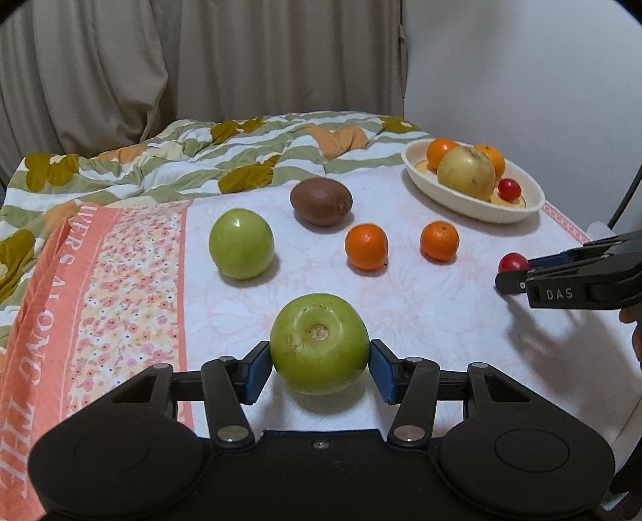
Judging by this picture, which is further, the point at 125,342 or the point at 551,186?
the point at 551,186

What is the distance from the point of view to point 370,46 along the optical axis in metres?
1.120

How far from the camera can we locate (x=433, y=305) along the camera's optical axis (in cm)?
22.0

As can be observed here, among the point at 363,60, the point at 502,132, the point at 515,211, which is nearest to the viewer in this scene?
the point at 515,211

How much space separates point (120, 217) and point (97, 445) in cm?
38.0

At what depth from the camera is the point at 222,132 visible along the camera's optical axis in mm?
990

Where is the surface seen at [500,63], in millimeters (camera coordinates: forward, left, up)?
(672, -601, 729)

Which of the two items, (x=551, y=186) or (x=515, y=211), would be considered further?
(x=551, y=186)

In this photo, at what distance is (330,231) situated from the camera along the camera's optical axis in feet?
0.929

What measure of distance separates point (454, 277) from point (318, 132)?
2.591ft

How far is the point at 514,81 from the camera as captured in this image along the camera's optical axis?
0.660m

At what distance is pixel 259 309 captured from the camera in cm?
21.8

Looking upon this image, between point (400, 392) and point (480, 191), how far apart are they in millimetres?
271

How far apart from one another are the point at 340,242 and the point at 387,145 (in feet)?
2.508

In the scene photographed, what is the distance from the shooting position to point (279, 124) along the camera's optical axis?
39.89 inches

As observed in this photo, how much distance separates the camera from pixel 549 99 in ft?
1.880

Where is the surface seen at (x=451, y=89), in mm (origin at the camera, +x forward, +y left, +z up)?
(948, -523, 767)

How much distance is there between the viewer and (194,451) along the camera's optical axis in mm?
52

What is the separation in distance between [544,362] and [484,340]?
0.190ft

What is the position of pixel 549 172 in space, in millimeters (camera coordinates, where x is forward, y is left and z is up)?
(684, -706, 335)

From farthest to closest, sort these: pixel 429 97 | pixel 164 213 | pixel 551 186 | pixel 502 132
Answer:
1. pixel 429 97
2. pixel 502 132
3. pixel 551 186
4. pixel 164 213

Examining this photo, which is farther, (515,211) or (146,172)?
(146,172)

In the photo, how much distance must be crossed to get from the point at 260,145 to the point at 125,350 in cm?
86.2
